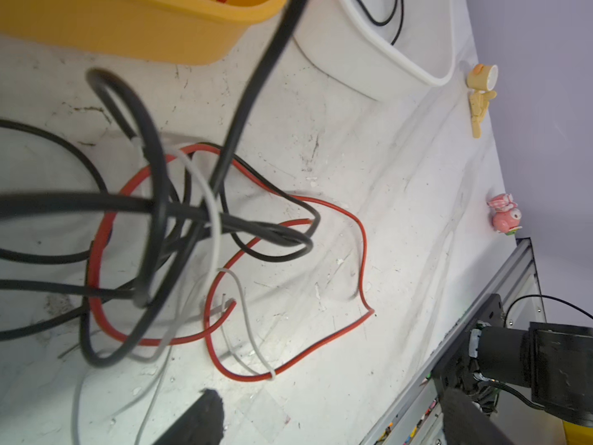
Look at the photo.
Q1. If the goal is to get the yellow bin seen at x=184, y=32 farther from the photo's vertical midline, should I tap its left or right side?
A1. right

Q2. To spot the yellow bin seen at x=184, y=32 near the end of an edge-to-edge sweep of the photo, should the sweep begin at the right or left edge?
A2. right

